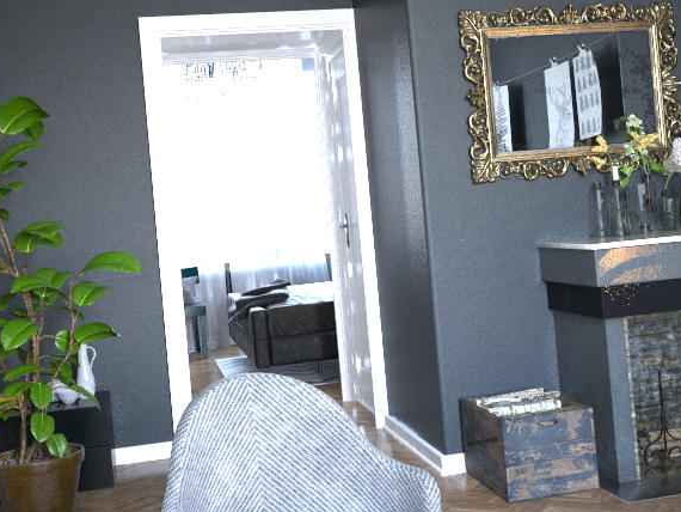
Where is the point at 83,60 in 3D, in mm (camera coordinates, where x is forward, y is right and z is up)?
(5465, -1319, 1004)

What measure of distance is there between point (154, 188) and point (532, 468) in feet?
8.15

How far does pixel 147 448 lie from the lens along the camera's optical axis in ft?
18.2

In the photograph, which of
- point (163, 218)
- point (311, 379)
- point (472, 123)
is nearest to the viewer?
point (472, 123)

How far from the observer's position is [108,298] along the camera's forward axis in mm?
5521

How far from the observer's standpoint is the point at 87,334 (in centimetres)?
438

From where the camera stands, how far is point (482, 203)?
469cm

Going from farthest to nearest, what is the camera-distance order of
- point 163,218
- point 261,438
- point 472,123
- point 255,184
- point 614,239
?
point 255,184 > point 163,218 > point 472,123 > point 614,239 > point 261,438

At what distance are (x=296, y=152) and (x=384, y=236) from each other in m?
4.89

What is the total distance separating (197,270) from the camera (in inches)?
394

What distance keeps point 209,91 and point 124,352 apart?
5.02m

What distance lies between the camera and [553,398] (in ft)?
14.4

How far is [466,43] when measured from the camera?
15.2 ft

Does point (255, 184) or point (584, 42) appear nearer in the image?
point (584, 42)

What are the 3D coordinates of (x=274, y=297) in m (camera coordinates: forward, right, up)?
(7.74, -0.48, -0.30)

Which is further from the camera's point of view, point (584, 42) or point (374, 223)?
point (374, 223)

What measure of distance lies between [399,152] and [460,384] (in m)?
1.12

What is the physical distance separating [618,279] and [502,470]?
882 mm

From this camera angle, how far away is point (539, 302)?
4756 mm

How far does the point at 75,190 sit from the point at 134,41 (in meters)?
0.83

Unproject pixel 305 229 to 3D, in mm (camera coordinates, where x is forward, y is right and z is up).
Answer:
(10296, -339, 263)

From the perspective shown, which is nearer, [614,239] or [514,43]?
[614,239]

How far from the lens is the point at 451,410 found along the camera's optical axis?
4692 mm
